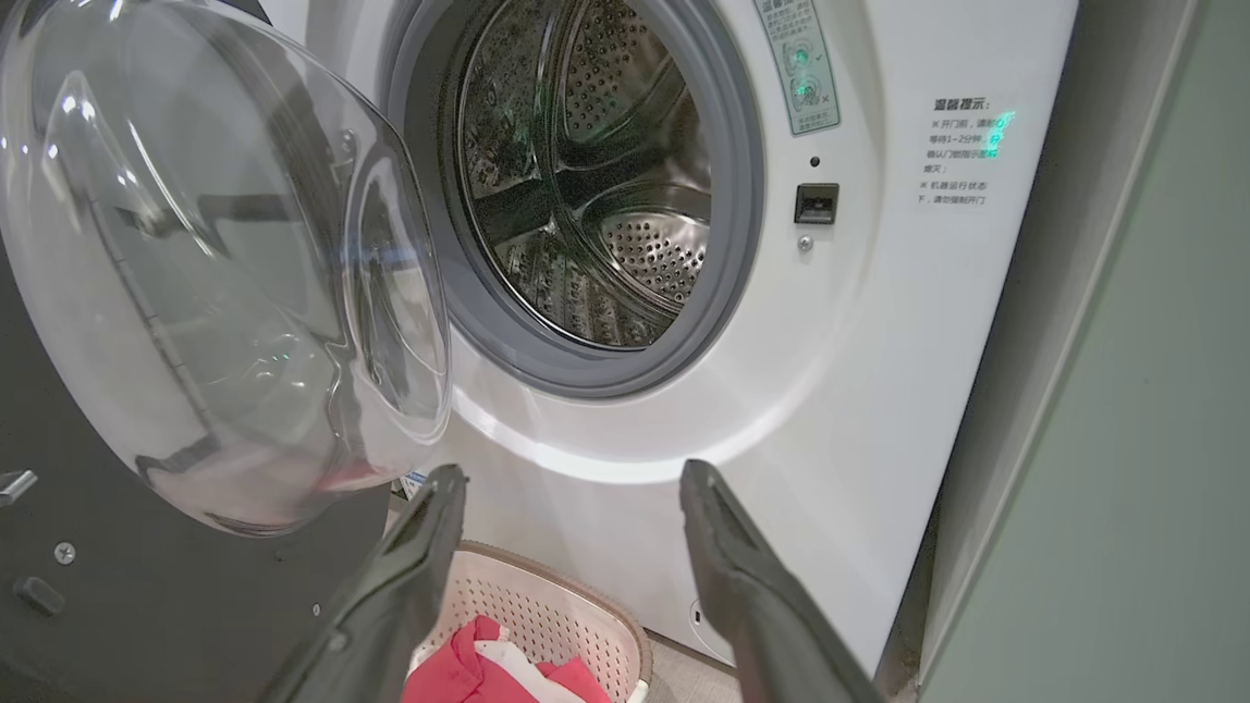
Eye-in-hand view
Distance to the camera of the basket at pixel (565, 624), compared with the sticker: farther.
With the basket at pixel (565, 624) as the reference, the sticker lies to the right in the picture.
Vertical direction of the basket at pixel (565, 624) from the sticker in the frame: down
